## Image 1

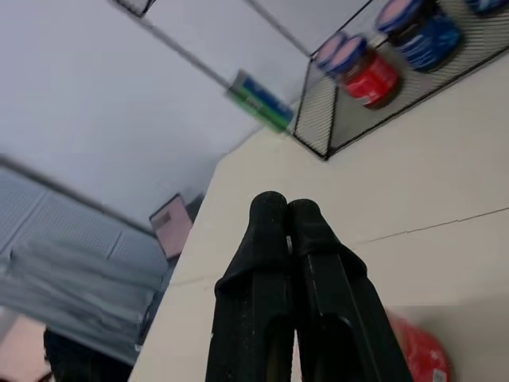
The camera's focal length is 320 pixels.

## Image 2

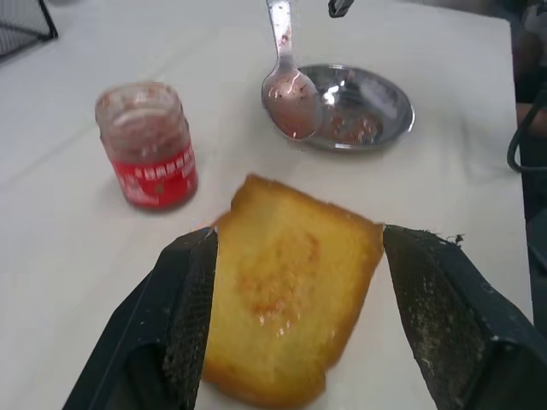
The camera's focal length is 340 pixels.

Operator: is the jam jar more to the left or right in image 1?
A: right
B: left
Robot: A
